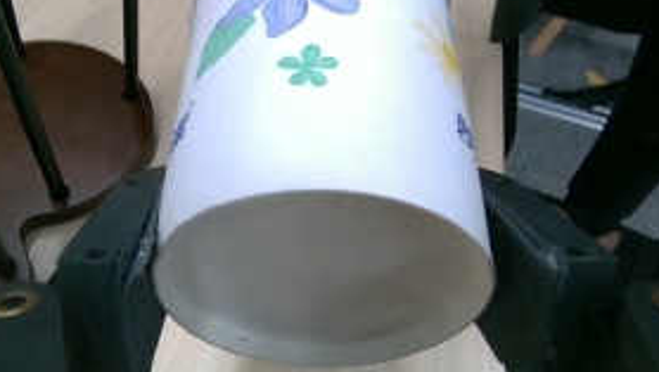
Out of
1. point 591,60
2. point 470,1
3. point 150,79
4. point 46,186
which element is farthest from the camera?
point 591,60

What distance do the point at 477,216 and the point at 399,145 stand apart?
0.046ft

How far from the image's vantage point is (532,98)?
140.7cm

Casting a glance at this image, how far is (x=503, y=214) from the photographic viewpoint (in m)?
0.077

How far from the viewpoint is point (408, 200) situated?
0.199 feet

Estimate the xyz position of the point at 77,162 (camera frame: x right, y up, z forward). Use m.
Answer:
(-0.112, 0.010, 0.216)

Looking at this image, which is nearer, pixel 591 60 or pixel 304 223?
pixel 304 223

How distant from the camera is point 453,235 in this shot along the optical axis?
65 millimetres

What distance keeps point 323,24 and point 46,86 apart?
0.213 meters

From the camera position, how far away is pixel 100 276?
60 mm

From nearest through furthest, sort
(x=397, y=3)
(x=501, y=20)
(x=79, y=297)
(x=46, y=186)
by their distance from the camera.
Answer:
(x=79, y=297) < (x=397, y=3) < (x=501, y=20) < (x=46, y=186)

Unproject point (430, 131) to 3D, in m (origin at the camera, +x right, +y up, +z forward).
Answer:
(0.013, 0.007, 0.069)

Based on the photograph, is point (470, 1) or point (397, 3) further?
point (470, 1)

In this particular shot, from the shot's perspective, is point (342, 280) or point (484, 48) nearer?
point (342, 280)

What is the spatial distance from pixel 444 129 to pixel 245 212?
0.098ft

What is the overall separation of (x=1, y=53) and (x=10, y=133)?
3.62 inches

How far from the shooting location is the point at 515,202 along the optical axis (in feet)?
0.260

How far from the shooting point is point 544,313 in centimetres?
6.8

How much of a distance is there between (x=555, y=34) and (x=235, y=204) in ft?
5.347

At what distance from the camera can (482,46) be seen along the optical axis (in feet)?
1.171

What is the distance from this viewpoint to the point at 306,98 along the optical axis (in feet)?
0.216

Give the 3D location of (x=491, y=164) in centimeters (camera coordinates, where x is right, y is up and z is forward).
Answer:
(8.7, 1.2, 29.4)
